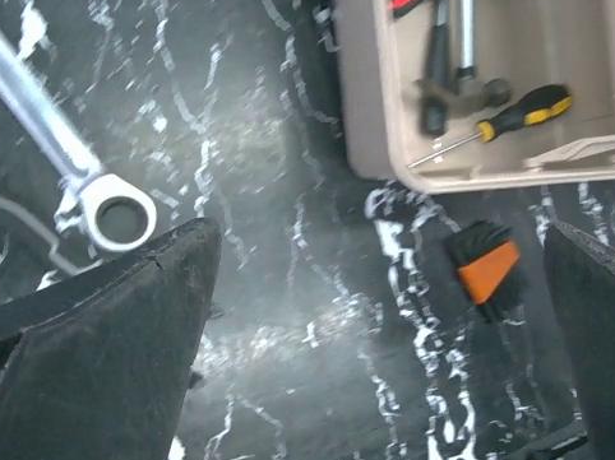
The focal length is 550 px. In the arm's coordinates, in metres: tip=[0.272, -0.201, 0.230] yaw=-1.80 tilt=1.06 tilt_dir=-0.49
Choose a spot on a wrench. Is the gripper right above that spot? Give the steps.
Wrench: at (106, 195)
Going straight down, the gripper lands at: (240, 235)
Error right in the picture ≈ -0.077 m
Error up in the picture ≈ 0.021 m
Picture right, in the arm's axes = (cos(yaw), sin(yaw)) = (cos(-1.80), sin(-1.80)) = (-0.227, -0.974)
Picture up, in the arm's axes = (-sin(yaw), cos(yaw)) = (0.974, -0.227)
Move = error right × picture right + error up × picture up = -0.077 × (-0.227, -0.974) + 0.021 × (0.974, -0.227) = (0.038, 0.070) m
Target = tip + move = (0.272, -0.201) + (0.038, 0.070) = (0.310, -0.131) m
Length of the move = √(0.038² + 0.070²) = 0.080 m
Lined up (within 0.02 m)? 0.080 ≥ 0.02, so no
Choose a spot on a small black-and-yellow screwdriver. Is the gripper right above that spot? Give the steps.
Small black-and-yellow screwdriver: at (542, 105)
Going straight down, the gripper lands at: (240, 235)
Error right in the picture ≈ 0.216 m
Error up in the picture ≈ 0.099 m
Picture right, in the arm's axes = (cos(yaw), sin(yaw)) = (cos(-1.80), sin(-1.80)) = (-0.227, -0.974)
Picture up, in the arm's axes = (-sin(yaw), cos(yaw)) = (0.974, -0.227)
Move = error right × picture right + error up × picture up = 0.216 × (-0.227, -0.974) + 0.099 × (0.974, -0.227) = (0.047, -0.233) m
Target = tip + move = (0.272, -0.201) + (0.047, -0.233) = (0.319, -0.434) m
Length of the move = √(0.047² + (-0.233)²) = 0.238 m
Lined up (within 0.02 m)? 0.238 ≥ 0.02, so no
